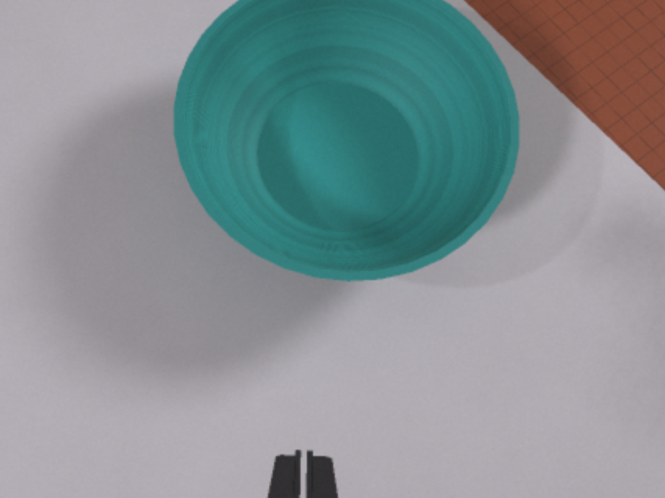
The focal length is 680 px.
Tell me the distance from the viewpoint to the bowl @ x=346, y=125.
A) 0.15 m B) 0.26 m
B) 0.26 m

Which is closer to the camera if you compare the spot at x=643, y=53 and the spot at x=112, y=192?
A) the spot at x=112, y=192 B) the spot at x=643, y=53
A) the spot at x=112, y=192

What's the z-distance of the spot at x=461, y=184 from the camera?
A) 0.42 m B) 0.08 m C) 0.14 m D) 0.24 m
D) 0.24 m

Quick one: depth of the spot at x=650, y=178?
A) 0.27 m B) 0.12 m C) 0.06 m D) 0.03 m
A) 0.27 m

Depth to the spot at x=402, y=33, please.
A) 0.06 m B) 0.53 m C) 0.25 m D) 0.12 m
C) 0.25 m

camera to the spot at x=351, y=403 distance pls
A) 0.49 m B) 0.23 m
B) 0.23 m

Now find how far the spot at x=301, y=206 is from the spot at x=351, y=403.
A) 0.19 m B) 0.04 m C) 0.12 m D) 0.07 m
D) 0.07 m

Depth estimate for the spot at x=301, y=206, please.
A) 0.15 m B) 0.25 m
B) 0.25 m

